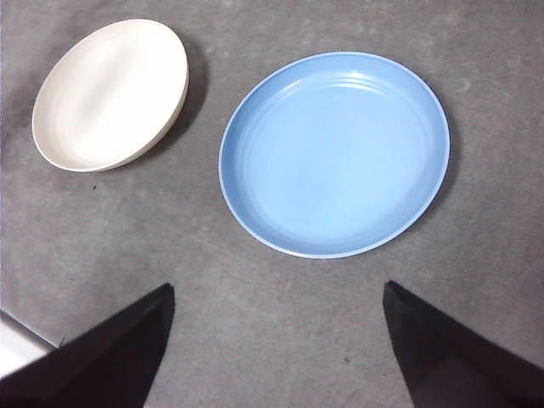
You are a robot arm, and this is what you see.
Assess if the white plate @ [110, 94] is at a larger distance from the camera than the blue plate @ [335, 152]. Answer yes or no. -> Yes
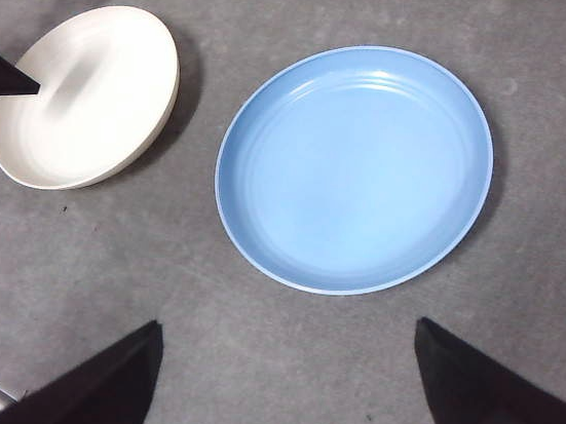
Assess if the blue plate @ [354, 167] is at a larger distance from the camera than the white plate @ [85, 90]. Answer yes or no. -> No
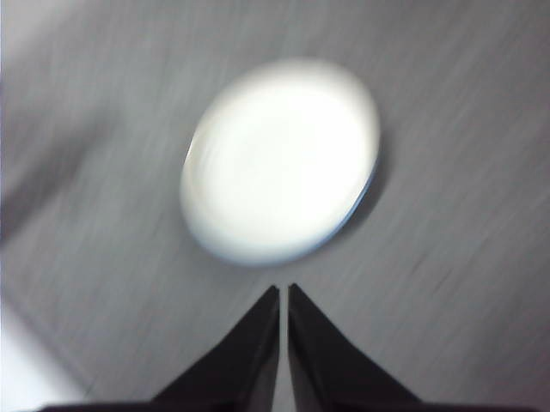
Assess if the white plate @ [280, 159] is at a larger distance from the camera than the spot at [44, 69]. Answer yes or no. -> No
